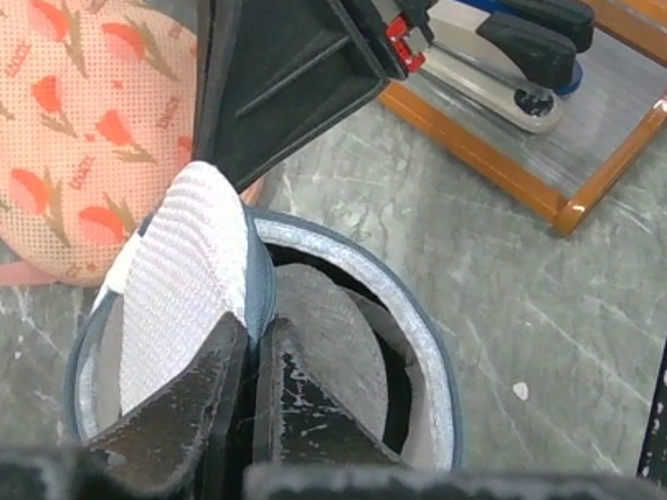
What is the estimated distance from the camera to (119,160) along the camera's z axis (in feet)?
1.42

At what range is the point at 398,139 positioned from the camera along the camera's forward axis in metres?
0.51

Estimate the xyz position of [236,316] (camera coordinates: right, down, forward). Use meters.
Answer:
(-0.019, 0.013, 0.137)

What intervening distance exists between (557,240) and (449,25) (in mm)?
161

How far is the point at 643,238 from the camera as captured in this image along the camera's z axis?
1.578ft

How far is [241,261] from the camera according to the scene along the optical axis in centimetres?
14.3

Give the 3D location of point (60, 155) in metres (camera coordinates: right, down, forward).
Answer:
(-0.165, -0.057, 0.421)

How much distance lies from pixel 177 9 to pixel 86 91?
17.6 cm

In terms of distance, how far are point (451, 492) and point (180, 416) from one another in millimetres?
62

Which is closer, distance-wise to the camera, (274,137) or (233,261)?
(233,261)

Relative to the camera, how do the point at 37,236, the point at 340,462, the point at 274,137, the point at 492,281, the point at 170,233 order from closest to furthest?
the point at 340,462, the point at 170,233, the point at 274,137, the point at 37,236, the point at 492,281

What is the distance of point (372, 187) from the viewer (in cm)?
49.4

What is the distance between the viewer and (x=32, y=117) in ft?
1.34

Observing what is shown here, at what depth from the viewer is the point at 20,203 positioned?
0.42 m

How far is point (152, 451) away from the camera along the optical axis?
78 mm

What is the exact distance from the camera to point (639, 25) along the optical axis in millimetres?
537

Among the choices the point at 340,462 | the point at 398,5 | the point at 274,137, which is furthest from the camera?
the point at 274,137

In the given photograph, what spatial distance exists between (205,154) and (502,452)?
0.26 metres

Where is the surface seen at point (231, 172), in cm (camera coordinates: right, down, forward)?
(-3.7, -2.8, 26.0)

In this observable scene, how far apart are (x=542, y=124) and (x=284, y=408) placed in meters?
0.45

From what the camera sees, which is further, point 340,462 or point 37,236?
point 37,236

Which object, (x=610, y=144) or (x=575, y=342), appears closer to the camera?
(x=575, y=342)

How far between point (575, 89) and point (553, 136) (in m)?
0.04
